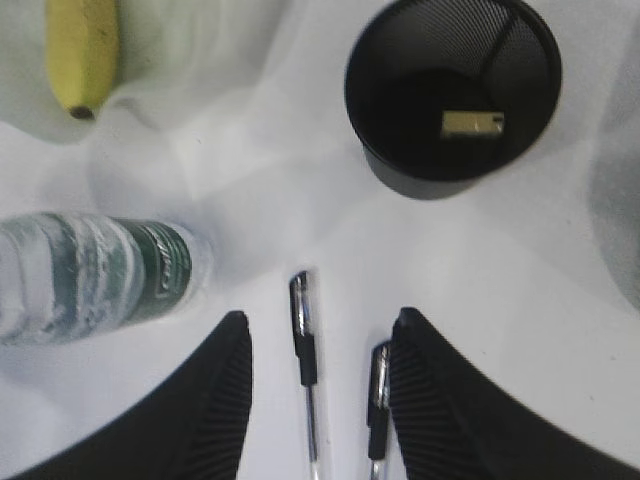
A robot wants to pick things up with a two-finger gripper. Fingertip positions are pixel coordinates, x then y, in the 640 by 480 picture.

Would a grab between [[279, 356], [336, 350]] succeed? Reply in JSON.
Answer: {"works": true}

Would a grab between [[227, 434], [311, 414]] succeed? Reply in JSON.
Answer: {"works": false, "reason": "slips"}

